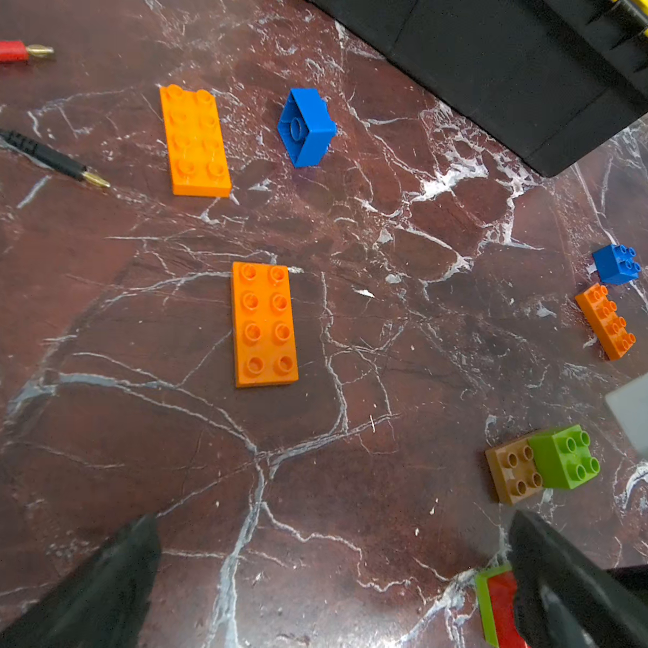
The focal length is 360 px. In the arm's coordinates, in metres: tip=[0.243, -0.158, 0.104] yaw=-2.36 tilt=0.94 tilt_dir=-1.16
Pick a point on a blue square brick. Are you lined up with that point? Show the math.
Blue square brick: at (307, 129)
Spot straight below the gripper: (243, 506)
Gap right in the image ≈ 0.016 m
Gap up in the image ≈ 0.208 m
Image right, in the arm's axes = (cos(yaw), sin(yaw)) = (cos(-2.36), sin(-2.36)) = (-0.710, -0.704)
Image up, in the arm's axes = (-sin(yaw), cos(yaw)) = (0.704, -0.710)
Move = gap right · image right + gap up · image up = 0.016 · (-0.710, -0.704) + 0.208 · (0.704, -0.710) = (0.135, -0.159) m
New position = tip + move = (0.243, -0.158) + (0.135, -0.159) = (0.378, -0.317) m
Length of the move = √(0.135² + (-0.159)²) = 0.209 m
Lined up (within 0.02 m)? 0.209 ≥ 0.02, so no
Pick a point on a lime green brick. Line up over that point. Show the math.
Lime green brick: at (566, 464)
Spot straight below the gripper: (243, 506)
Gap right in the image ≈ 0.197 m
Gap up in the image ≈ 0.018 m
Image right, in the arm's axes = (cos(yaw), sin(yaw)) = (cos(-2.36), sin(-2.36)) = (-0.710, -0.704)
Image up, in the arm's axes = (-sin(yaw), cos(yaw)) = (0.704, -0.710)
Move = gap right · image right + gap up · image up = 0.197 · (-0.710, -0.704) + 0.018 · (0.704, -0.710) = (-0.127, -0.151) m
New position = tip + move = (0.243, -0.158) + (-0.127, -0.151) = (0.116, -0.309) m
Length of the move = √((-0.127)² + (-0.151)²) = 0.197 m
Lined up to begin with (within 0.02 m)? 0.197 ≥ 0.02, so no
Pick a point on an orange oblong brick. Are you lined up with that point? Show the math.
Orange oblong brick: at (599, 306)
Spot straight below the gripper: (243, 506)
Gap right in the image ≈ 0.314 m
Gap up in the image ≈ 0.150 m
Image right, in the arm's axes = (cos(yaw), sin(yaw)) = (cos(-2.36), sin(-2.36)) = (-0.710, -0.704)
Image up, in the arm's axes = (-sin(yaw), cos(yaw)) = (0.704, -0.710)
Move = gap right · image right + gap up · image up = 0.314 · (-0.710, -0.704) + 0.150 · (0.704, -0.710) = (-0.117, -0.328) m
New position = tip + move = (0.243, -0.158) + (-0.117, -0.328) = (0.126, -0.486) m
Length of the move = √((-0.117)² + (-0.328)²) = 0.348 m
Lined up (within 0.02 m)? 0.348 ≥ 0.02, so no
